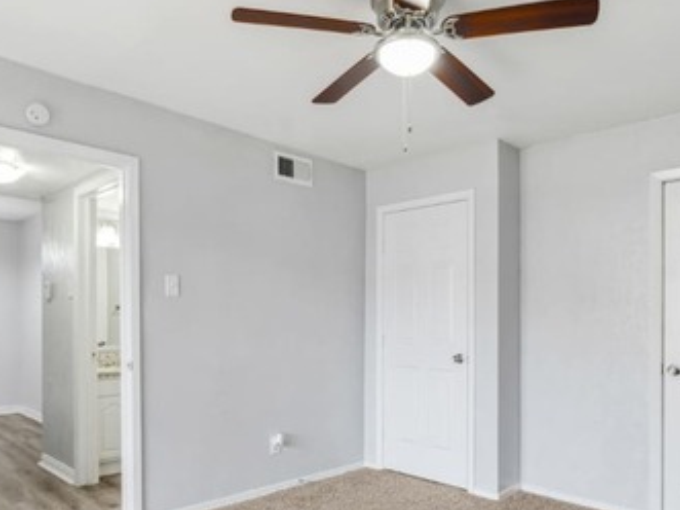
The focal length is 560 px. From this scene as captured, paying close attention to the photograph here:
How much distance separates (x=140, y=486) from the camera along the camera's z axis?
3042mm

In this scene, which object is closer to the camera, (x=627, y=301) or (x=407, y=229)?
(x=627, y=301)

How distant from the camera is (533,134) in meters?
3.73

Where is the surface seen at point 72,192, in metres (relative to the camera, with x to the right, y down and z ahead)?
(-2.04, -0.45, 4.40)

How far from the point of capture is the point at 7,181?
4.26 meters

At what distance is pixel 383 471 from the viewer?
416 centimetres

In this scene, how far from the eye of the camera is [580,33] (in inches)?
97.5

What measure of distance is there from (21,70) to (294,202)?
5.94 feet

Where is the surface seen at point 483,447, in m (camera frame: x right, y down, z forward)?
(0.96, 1.30, 3.65)

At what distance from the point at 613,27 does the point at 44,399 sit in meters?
4.62

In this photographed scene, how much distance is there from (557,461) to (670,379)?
0.89 m

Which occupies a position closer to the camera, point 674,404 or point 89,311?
point 674,404

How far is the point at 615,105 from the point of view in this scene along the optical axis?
128 inches

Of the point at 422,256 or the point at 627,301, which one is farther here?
the point at 422,256

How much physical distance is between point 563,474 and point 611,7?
8.99ft

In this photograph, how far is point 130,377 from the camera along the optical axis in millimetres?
3108

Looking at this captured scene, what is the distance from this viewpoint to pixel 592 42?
254cm

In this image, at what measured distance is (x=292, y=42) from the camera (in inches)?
101

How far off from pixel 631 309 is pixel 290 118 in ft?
7.77

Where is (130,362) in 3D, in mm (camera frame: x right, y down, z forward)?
(-1178, 617, 3120)

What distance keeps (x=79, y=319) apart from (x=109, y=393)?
2.07ft
